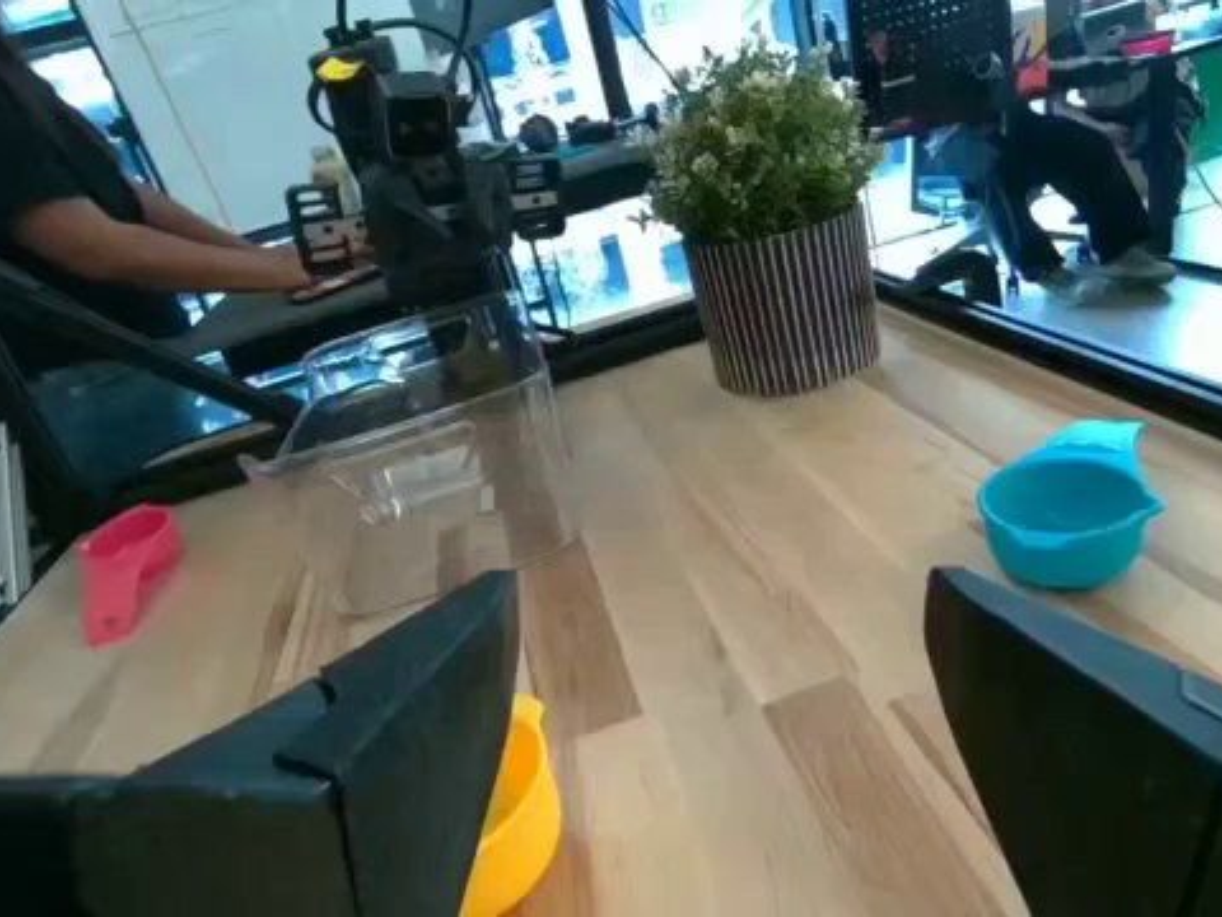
The leafy green plant is roughly 139 millimetres across.
The estimated distance from the yellow cup near (523, 816) to the leafy green plant near (767, 156) is 418 millimetres.
Between the yellow cup and the leafy green plant, the one that lies farther from the camera is the leafy green plant.
